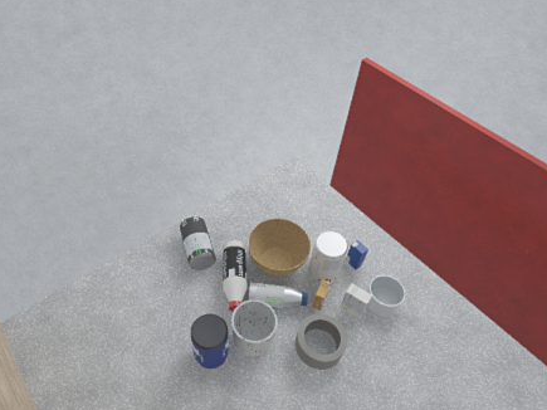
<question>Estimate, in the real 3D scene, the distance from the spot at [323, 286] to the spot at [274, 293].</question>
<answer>11.0 cm</answer>
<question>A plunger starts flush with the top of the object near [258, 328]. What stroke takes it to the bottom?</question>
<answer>7.8 cm</answer>
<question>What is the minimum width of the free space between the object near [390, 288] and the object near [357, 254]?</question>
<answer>5.5 cm</answer>
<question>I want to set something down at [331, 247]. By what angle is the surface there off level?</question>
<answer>0 deg</answer>
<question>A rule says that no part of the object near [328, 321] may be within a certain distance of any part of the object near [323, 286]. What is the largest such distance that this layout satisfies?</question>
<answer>3.2 cm</answer>
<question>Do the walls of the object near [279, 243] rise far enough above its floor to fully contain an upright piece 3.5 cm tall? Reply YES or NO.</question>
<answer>YES</answer>
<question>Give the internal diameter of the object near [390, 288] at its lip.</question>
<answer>7.3 cm</answer>
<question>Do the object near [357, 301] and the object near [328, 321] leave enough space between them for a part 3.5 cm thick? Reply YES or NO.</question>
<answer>YES</answer>
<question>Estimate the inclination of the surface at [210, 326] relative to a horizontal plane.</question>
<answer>0 deg</answer>
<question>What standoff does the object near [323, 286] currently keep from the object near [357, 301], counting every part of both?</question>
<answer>3.7 cm</answer>
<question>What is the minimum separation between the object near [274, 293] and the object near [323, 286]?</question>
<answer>1.5 cm</answer>
